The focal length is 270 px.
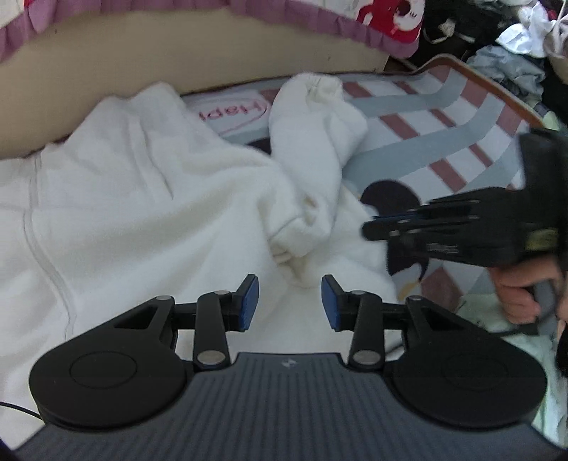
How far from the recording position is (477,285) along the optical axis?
0.274m

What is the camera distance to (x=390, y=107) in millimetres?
475

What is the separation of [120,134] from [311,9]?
0.363 metres

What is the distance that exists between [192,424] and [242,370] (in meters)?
0.021

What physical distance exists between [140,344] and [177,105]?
0.356 metres

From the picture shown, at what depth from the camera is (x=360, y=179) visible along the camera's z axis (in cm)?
34.2

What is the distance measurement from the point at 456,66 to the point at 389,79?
0.195m

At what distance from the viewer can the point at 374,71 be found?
0.574 metres

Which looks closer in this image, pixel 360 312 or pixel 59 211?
pixel 360 312

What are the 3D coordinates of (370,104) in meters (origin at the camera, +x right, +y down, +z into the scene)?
(0.162, -0.235, 0.468)

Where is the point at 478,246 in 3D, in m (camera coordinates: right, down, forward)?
(0.119, 0.014, 0.134)

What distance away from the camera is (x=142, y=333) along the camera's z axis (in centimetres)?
6.6

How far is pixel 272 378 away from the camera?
55 mm

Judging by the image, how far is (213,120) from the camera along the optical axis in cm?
36.2

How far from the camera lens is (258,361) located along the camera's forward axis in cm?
6.1

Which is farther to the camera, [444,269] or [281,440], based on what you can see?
[444,269]

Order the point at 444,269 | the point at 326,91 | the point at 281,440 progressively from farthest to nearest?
the point at 326,91, the point at 444,269, the point at 281,440
